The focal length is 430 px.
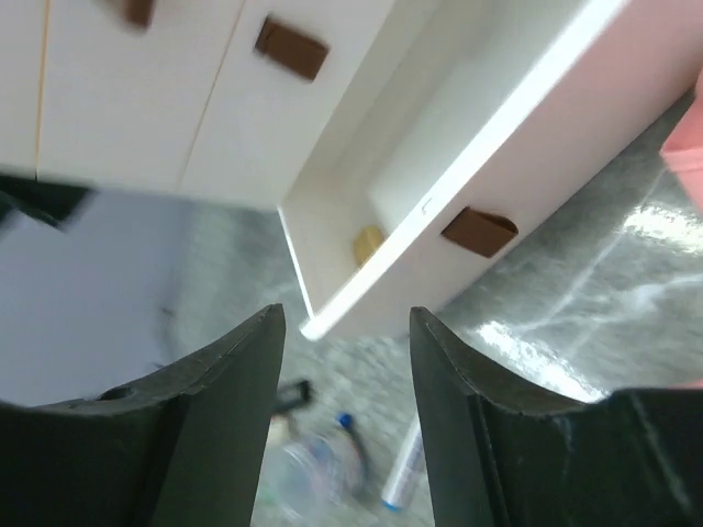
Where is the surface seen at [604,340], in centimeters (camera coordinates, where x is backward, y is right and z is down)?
(-20.7, 11.8, 3.9)

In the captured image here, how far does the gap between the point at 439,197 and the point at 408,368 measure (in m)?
0.157

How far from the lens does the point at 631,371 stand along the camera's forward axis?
0.645 ft

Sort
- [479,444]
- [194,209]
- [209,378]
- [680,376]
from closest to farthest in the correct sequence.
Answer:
[479,444]
[209,378]
[680,376]
[194,209]

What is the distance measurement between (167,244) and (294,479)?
2.163 ft

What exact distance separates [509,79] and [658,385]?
186 millimetres

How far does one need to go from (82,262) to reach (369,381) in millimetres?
691

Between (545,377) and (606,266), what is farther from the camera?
(545,377)

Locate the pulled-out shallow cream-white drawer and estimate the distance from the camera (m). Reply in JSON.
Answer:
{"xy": [516, 132], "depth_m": 0.172}

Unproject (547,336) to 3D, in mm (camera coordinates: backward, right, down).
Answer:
(-230, 100, 40)

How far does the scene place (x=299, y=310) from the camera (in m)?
0.450

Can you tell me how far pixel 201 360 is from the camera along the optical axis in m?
0.094

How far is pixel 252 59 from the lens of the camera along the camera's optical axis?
236 millimetres

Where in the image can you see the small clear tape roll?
[313,467]

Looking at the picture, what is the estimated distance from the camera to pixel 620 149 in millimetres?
208

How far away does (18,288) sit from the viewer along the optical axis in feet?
2.469

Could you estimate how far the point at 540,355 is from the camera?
23.3 centimetres

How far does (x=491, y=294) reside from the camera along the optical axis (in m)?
0.261

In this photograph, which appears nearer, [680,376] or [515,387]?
[515,387]
